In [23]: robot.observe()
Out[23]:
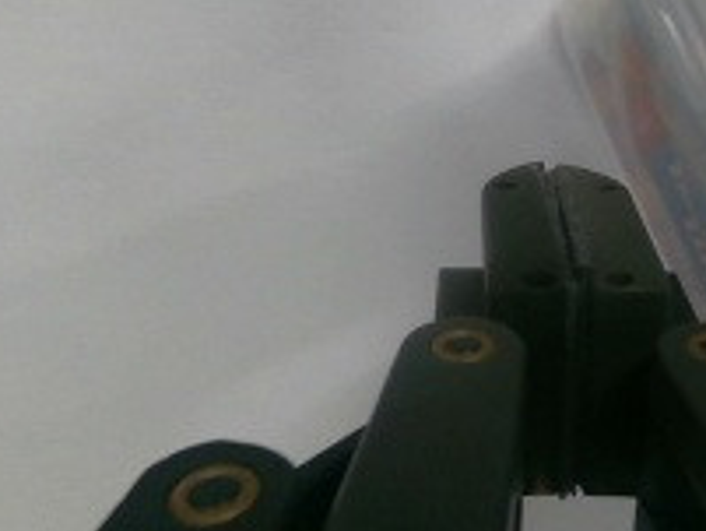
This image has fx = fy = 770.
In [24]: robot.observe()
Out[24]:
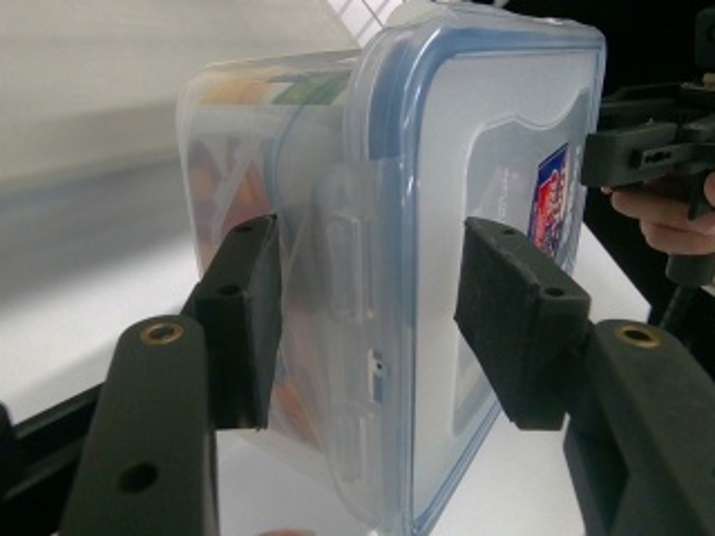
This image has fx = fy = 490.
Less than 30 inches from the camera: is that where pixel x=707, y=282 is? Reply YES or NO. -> YES
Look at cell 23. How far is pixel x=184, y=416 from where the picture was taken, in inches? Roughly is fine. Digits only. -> 5
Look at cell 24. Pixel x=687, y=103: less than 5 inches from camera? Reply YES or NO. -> NO
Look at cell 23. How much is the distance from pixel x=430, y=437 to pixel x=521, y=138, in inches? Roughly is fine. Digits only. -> 3
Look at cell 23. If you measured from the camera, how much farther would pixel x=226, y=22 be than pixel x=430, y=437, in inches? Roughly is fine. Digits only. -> 3
